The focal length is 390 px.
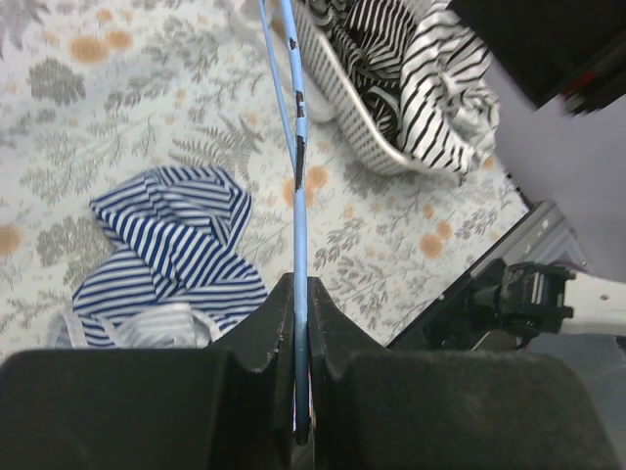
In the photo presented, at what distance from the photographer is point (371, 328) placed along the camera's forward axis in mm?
510

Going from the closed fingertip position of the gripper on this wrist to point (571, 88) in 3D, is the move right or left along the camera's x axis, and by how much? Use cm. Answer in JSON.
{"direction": "right", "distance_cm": 14.7}

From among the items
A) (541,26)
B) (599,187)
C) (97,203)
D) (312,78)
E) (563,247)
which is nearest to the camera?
(541,26)

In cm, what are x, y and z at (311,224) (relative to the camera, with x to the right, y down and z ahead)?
(0.8, -1.9, 51.7)

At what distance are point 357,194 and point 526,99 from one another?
339 millimetres

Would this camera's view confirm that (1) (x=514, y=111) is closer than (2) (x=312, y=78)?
No

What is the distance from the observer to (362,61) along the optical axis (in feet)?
1.572

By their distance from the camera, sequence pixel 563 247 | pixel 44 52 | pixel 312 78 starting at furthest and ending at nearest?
pixel 563 247
pixel 312 78
pixel 44 52

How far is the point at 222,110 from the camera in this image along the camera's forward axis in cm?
51.2

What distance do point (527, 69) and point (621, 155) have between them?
0.515 meters

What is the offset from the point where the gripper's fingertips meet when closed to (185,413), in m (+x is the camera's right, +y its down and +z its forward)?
(-0.010, -0.002, -0.114)

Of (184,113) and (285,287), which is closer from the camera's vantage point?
(285,287)

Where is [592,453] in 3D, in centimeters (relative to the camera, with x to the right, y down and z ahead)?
(2.2, 1.6, 2.9)

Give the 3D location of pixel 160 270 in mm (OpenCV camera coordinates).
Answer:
(-151, 33, 399)

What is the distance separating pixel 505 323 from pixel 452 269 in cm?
12.0

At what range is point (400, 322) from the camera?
1.734 ft

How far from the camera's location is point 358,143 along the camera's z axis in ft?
1.778

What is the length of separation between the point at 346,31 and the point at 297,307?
47.9 cm

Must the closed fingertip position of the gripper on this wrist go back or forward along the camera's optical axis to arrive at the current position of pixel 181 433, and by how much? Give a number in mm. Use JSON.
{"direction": "back", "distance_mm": 115}

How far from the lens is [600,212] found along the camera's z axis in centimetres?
65.2

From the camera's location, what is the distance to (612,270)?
689mm

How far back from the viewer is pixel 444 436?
30 millimetres

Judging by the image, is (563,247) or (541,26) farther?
(563,247)

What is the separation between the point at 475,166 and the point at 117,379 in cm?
58.8

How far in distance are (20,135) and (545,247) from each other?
2.592ft

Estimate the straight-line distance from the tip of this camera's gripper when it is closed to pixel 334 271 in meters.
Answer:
0.365

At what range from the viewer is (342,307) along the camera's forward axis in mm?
503
